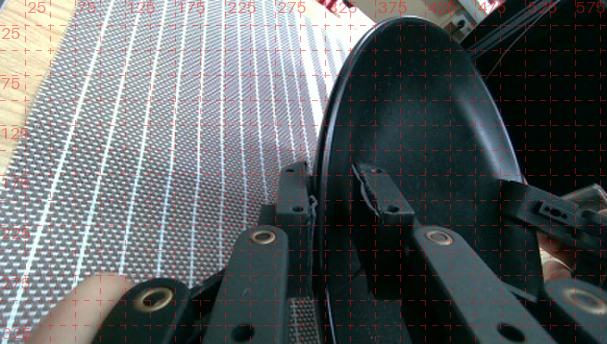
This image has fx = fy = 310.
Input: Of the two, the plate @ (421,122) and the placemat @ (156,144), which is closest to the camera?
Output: the placemat
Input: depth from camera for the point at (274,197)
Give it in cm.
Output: roughly 17.4 cm
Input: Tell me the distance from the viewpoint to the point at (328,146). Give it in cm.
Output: roughly 9.2 cm
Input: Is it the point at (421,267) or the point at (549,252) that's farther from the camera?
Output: the point at (549,252)
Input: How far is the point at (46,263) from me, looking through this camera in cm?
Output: roughly 9.9 cm
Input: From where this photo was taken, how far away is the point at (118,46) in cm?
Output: roughly 15.4 cm
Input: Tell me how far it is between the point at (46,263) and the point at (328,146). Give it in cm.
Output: roughly 9.7 cm
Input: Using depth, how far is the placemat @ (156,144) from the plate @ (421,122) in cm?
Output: roughly 14.9 cm
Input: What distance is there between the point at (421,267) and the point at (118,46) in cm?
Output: roughly 16.9 cm
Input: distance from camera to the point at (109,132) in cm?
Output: roughly 13.1 cm
